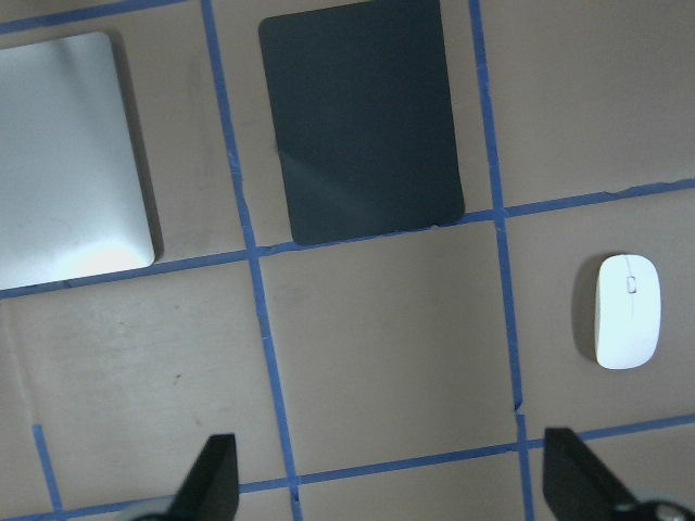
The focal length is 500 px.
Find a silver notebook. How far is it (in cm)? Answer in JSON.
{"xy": [73, 217], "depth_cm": 46.8}
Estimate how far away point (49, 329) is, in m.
0.489
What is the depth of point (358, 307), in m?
0.490
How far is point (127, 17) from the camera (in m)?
0.448
